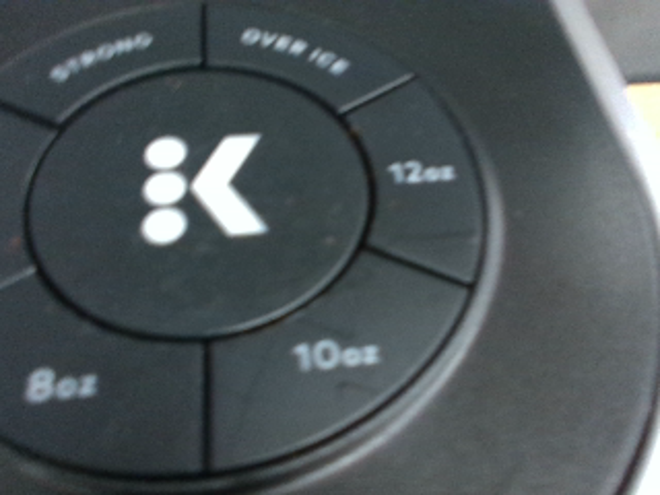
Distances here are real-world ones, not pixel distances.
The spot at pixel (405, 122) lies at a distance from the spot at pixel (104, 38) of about four centimetres.
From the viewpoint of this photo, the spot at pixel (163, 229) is seven centimetres away.
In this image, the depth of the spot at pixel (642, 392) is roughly six centimetres.
